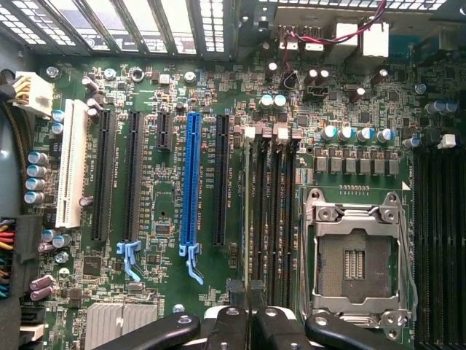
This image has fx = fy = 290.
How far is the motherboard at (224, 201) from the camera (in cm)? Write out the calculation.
True size ≈ 27.1 cm
Opposite edges: (30, 203), (413, 201)
Apparent size = √((413 - 30)² + (203 - 201)²) = 383 px
Depth = focal length · true size / apparent size = 290 · 27.1 / 383 = 20.5 cm
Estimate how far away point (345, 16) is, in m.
0.183
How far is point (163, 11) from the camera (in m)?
0.158
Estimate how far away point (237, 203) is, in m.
0.205
